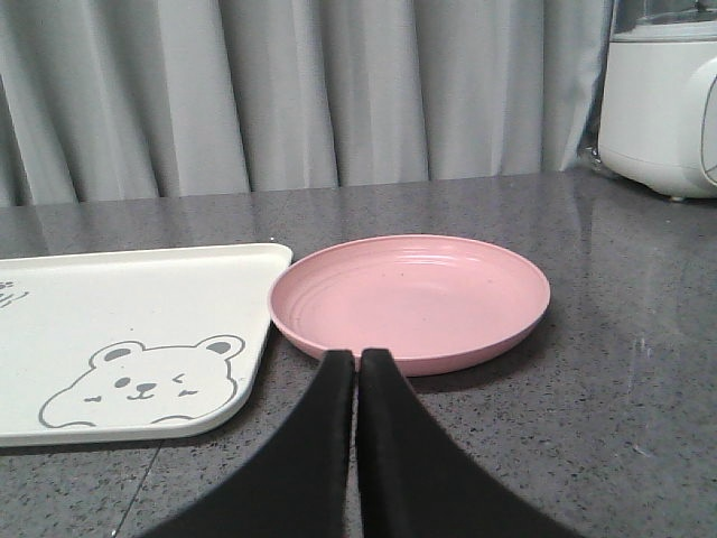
### In this wrist-cam shot, is the tray at column 138, row 344 on the left or the right side of the fingers? Tell me briefly.
From what I can see, left.

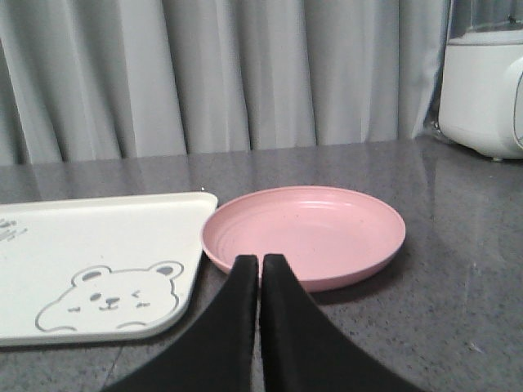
### In this wrist-cam shot, is the tray at column 96, row 269 on the left or the right side of the fingers? Tell me briefly.
From what I can see, left.

